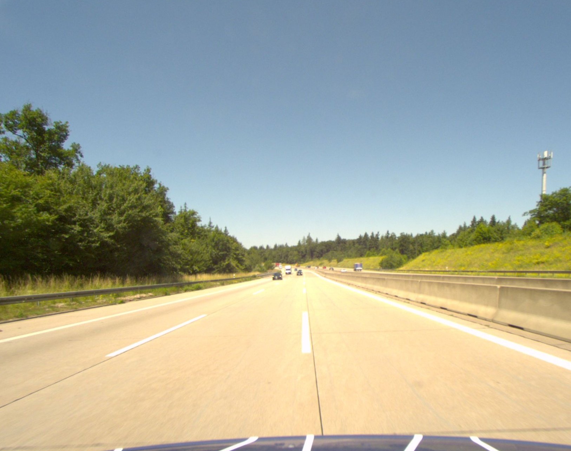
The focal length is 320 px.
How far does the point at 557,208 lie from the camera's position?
69823mm

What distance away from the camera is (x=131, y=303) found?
19.7 metres

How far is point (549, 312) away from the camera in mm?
6252

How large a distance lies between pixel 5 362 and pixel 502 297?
1162 centimetres

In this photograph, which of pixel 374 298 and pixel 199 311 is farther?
pixel 374 298

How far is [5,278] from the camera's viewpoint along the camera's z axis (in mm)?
19817

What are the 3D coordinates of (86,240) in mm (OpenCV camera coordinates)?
(-13373, 1227, 23099)

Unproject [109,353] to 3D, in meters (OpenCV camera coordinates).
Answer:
(-3.81, 2.82, 6.96)

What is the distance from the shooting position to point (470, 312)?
933 cm

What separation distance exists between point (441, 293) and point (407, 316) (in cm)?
235

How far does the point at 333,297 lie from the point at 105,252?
1781 centimetres

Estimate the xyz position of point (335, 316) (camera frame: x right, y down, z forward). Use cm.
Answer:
(185, 332, 1116)

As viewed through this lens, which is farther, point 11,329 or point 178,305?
point 178,305

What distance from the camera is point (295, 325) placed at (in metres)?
9.56

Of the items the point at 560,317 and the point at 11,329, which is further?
the point at 11,329

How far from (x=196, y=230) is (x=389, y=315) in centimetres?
7085

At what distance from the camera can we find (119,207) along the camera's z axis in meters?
25.4

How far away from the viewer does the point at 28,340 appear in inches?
350

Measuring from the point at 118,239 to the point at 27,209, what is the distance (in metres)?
8.56

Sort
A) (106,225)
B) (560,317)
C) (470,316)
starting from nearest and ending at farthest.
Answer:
(560,317) < (470,316) < (106,225)

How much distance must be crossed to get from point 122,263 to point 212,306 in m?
15.1

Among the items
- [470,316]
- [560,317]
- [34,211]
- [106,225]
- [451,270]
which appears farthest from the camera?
[451,270]

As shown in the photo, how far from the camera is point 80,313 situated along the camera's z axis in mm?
15285
